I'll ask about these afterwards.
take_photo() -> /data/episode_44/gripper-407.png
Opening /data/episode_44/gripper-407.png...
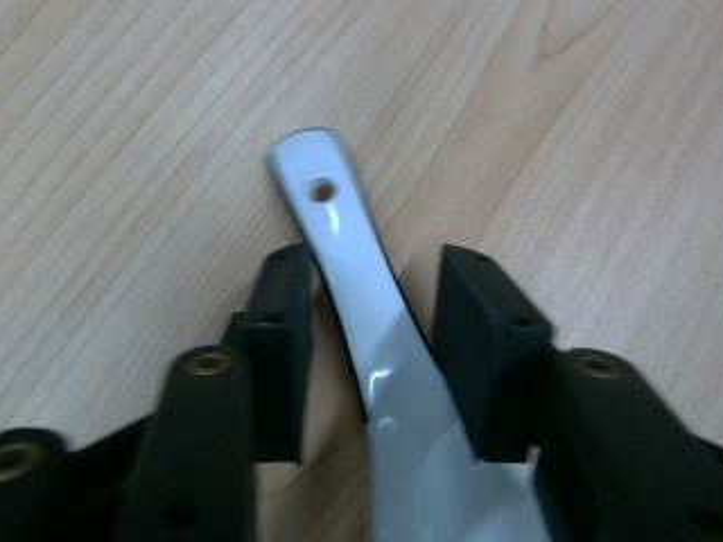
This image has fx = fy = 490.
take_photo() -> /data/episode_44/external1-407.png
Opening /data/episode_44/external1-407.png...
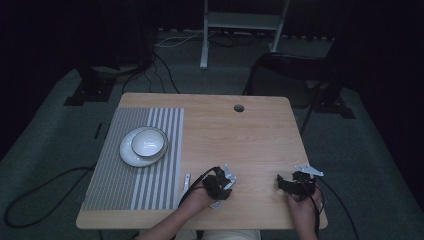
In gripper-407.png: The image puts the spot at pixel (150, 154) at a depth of 119 millimetres.
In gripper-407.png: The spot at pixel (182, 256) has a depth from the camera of 113 millimetres.
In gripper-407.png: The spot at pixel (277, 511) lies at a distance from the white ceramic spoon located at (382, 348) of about 43 millimetres.
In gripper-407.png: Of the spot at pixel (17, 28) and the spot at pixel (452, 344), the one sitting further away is the spot at pixel (17, 28).
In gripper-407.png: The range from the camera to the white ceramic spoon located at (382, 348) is 92 millimetres.
